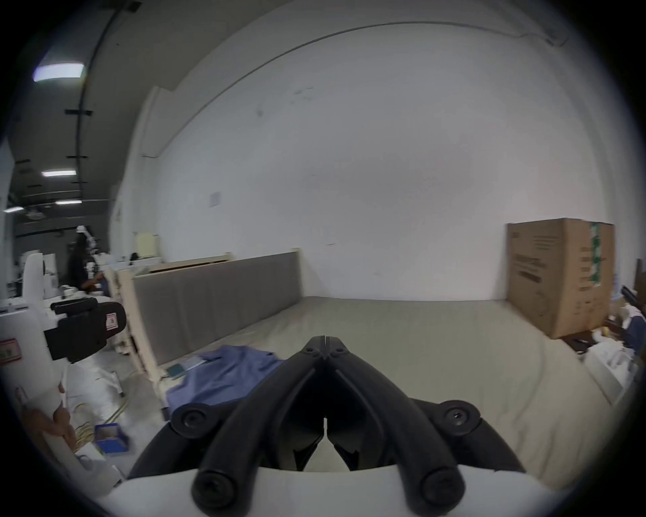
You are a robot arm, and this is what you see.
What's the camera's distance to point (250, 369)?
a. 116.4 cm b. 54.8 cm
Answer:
b
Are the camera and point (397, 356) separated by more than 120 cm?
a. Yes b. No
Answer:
b
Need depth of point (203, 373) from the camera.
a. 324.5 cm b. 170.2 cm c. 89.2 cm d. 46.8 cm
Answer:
d
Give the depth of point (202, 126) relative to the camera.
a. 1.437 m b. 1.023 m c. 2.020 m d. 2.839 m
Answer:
c
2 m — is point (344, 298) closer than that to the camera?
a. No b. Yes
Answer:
b
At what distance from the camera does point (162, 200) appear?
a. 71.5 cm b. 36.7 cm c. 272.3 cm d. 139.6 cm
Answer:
c
